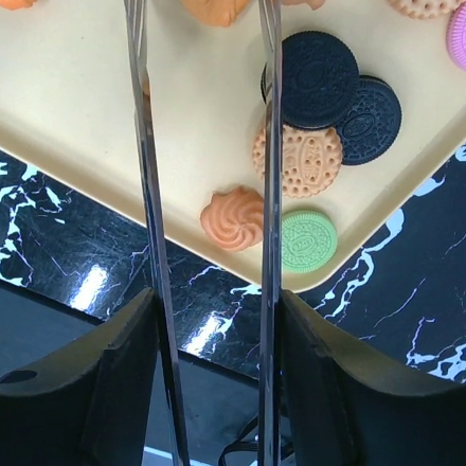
In the direction the gripper is pointing, how far off is the orange swirl at (232,220)? Use a full sentence.
Along where the gripper points, the separation between its tips and the orange swirl at (232,220) is 8.7 cm.
Is the robot's tool lined up with the tray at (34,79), allowing 4 cm of error? Reply YES or NO.
NO.
Is the target, the orange cookie at (312,151), left or right of where the fingers are? Use a full sentence.
To center on the orange cookie at (312,151), the arm must translate right.
How far forward must the end effector still travel before its fingertips come level with the orange cookie at (312,151)? Use a full sentence.
The forward distance from the fingertips along the approach axis to the orange cookie at (312,151) is 9.2 cm.
Please report the left/right offset of the orange swirl at (232,220) from the gripper. Use a full sentence.
Laterally, the orange swirl at (232,220) lies away from the gripper tips by 0.9 cm to the right.
Tell me how much farther the gripper must advance to line up with the tray. Use a full sentence.
To be level with the tray, the gripper must still advance 11.9 cm.
